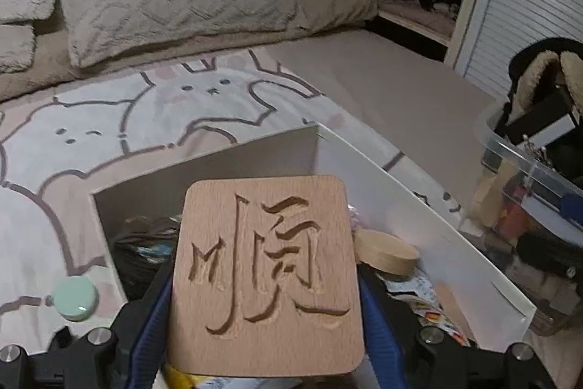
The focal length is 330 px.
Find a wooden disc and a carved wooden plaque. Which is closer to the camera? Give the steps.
Wooden disc: at (382, 250), depth ≈ 26.6 cm
Carved wooden plaque: at (266, 299), depth ≈ 9.8 cm
Compare the depths: 9.8 < 26.6
Closer: carved wooden plaque
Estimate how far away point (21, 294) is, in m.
0.275
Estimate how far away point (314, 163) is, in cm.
40.2
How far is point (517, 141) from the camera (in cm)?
30.5
